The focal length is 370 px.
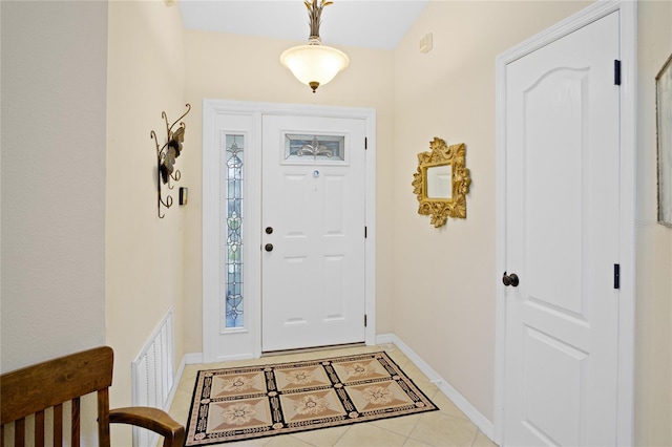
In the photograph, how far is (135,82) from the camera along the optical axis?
1676 millimetres

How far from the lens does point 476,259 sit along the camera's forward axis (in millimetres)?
2281

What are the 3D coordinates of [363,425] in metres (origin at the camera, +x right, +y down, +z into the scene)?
(0.17, 1.21, 2.23)

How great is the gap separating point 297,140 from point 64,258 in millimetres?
2367

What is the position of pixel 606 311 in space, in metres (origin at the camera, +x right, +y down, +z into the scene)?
(1.06, 0.34, 1.46)

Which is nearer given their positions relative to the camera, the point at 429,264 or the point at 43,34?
the point at 43,34

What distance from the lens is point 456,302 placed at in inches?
98.8

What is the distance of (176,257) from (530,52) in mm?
2566

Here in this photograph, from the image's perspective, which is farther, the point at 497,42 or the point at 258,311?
the point at 258,311

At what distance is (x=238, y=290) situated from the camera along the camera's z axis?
10.6 ft

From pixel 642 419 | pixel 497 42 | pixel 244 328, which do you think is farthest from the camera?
pixel 244 328

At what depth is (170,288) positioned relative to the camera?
2514 mm

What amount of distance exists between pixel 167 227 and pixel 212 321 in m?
1.08

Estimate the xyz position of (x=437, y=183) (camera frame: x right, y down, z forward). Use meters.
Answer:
(0.74, -0.30, 2.72)

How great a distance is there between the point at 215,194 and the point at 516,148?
7.43 feet

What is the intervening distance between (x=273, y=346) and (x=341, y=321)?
65 cm

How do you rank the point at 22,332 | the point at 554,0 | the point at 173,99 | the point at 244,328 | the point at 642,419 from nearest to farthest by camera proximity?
the point at 22,332 → the point at 642,419 → the point at 554,0 → the point at 173,99 → the point at 244,328

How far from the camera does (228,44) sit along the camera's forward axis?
3.12m

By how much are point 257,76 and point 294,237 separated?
1.43 meters

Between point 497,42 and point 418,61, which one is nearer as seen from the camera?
point 497,42

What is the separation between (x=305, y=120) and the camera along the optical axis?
3289mm

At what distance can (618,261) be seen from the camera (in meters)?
1.41

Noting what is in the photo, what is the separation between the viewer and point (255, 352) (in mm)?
3199
